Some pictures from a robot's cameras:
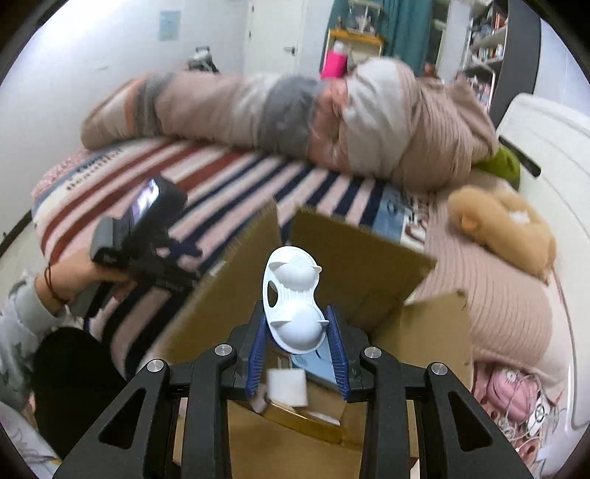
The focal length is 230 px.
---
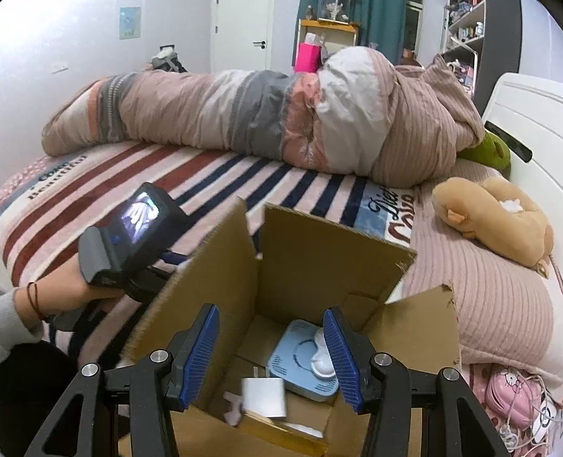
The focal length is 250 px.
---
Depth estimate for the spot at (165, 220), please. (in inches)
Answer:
8.4
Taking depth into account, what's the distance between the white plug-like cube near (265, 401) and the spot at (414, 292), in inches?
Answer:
10.3
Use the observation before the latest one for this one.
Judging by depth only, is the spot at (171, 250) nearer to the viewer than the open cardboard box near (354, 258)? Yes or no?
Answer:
No
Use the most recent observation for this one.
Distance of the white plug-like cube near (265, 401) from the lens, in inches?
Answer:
7.4
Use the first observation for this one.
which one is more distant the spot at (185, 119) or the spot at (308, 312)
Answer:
spot at (185, 119)
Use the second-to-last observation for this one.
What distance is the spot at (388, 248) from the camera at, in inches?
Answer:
7.0
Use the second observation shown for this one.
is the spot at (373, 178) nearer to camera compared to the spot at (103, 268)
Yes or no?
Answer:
No
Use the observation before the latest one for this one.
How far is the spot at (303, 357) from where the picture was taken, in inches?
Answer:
9.4
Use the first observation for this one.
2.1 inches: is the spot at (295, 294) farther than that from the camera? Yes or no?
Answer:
Yes
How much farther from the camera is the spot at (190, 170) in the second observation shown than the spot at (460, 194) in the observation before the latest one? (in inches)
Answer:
9.2
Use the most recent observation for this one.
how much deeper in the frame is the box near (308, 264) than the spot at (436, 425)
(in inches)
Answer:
6.9
